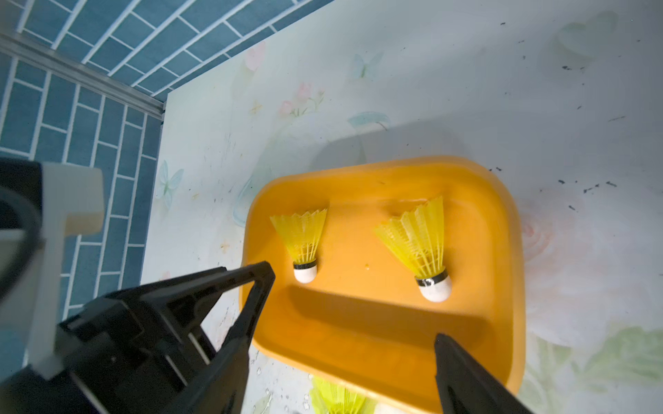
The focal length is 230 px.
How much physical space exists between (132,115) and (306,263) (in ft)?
2.108

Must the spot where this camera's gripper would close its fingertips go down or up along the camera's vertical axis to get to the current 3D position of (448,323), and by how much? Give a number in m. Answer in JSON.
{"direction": "down", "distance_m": 0.039}

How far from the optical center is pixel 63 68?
1.586 feet

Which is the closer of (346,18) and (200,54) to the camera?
(346,18)

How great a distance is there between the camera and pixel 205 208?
42.7 centimetres

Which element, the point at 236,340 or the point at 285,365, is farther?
the point at 285,365

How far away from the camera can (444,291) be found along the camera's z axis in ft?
0.617

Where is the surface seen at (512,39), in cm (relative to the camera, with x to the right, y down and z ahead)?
(16.3, -14.9, 21.2)

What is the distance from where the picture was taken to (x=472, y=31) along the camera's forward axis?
231 millimetres

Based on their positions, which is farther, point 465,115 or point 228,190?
point 228,190

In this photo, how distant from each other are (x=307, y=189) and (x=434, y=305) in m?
0.162

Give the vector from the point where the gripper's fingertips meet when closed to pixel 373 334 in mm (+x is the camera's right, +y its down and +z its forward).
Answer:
(39, 63, 140)

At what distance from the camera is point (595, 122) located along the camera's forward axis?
0.176m

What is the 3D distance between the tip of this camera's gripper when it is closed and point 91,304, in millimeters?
110

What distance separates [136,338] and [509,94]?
305 mm

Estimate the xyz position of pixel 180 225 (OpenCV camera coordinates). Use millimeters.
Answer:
(-305, 21, 464)

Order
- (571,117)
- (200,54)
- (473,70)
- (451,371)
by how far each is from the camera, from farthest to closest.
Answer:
(200,54) > (473,70) > (571,117) > (451,371)

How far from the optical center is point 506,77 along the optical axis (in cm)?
21.0

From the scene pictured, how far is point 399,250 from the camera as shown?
19.8 centimetres

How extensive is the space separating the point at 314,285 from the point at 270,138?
22.0 centimetres

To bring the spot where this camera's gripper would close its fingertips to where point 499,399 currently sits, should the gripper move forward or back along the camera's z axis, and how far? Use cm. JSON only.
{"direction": "back", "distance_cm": 3.5}

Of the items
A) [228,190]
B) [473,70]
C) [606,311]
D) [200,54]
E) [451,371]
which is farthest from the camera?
[200,54]

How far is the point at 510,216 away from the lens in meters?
0.141

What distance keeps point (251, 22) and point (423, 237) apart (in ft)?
1.439

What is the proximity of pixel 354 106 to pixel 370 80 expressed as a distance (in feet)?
0.109

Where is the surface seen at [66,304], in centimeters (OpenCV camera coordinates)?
(-56.1, 17.5, 48.6)

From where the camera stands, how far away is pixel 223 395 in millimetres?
81
